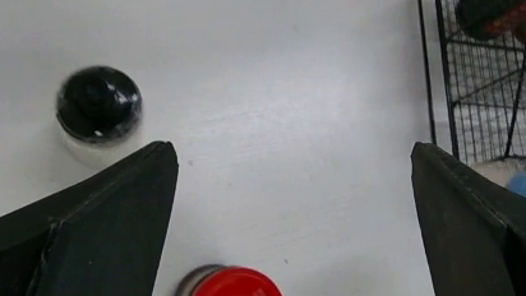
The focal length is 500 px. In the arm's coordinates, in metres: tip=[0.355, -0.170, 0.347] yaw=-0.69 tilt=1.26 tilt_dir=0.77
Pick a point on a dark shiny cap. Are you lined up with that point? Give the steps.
Dark shiny cap: at (97, 100)
Spot straight below the gripper: (183, 236)
Gap right in the image ~ -0.074 m
Gap up in the image ~ 0.076 m
Image right, in the arm's axes = (cos(yaw), sin(yaw)) = (cos(-0.69), sin(-0.69)) = (0.771, -0.637)
Image up, in the arm's axes = (-sin(yaw), cos(yaw)) = (0.637, 0.771)
Move = gap right * image right + gap up * image up = -0.074 * (0.771, -0.637) + 0.076 * (0.637, 0.771) = (-0.009, 0.106) m
Target = tip + move = (0.355, -0.170) + (-0.009, 0.106) = (0.346, -0.064) m
Distance to move = sqrt((-0.009)**2 + 0.106**2) = 0.106 m
Lined up (within 0.02 m)? 0.106 >= 0.02, so no
